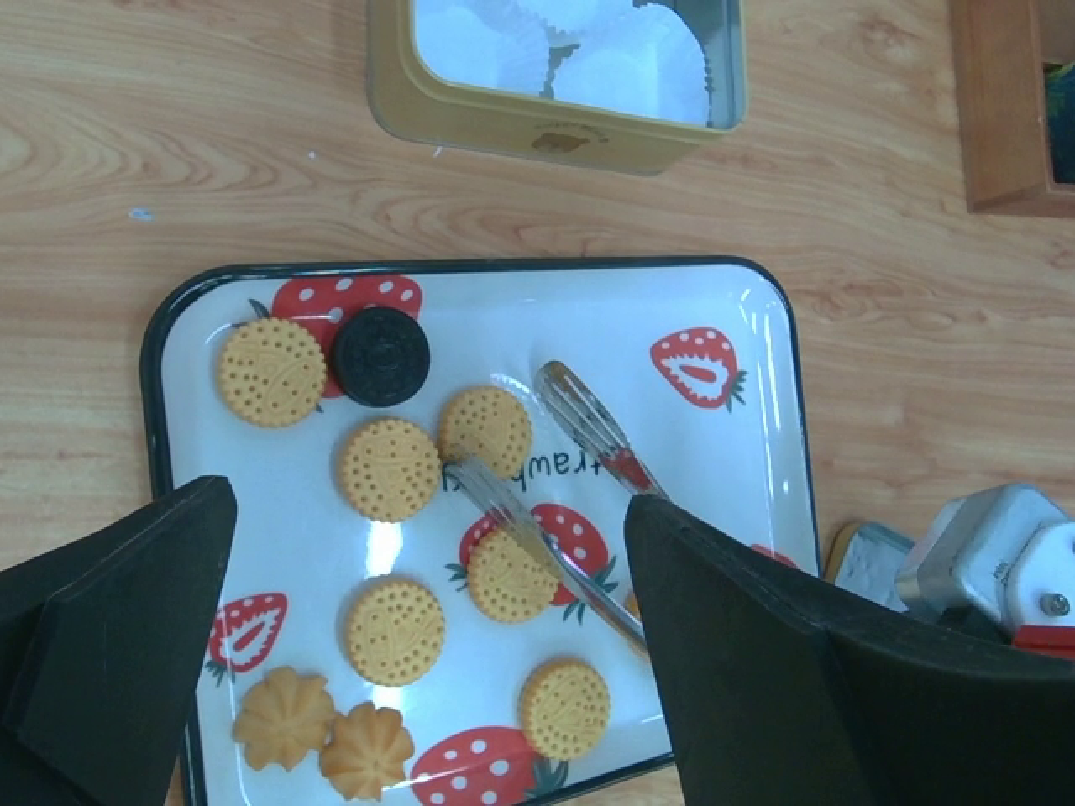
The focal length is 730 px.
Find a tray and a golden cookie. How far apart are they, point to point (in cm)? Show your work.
Tray: pixel (602, 314), depth ≈ 38.7 cm
Golden cookie: pixel (271, 356), depth ≈ 31.5 cm
Difference across the image ≈ 16.3 cm
Depth difference = 38.7 - 31.5 = 7.2 cm
Distance = sqrt(difference across the image^2 + depth difference^2) = sqrt(16.3^2 + 7.2^2) = 17.8 cm
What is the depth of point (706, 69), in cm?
38.8
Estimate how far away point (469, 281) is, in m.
0.358
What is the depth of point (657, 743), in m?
0.380
